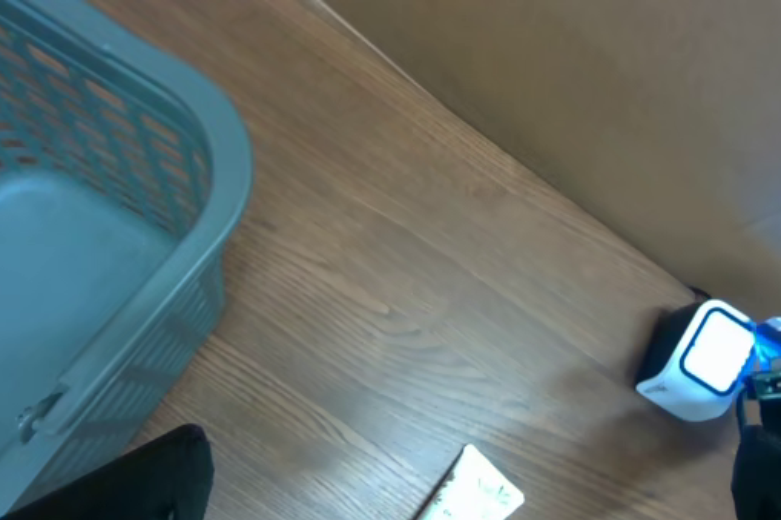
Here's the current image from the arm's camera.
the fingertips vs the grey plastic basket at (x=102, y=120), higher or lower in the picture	Lower
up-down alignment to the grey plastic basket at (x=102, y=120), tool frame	Up by 2.4cm
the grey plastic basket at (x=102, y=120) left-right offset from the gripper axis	Left by 23.2cm
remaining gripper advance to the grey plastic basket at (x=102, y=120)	25.5cm
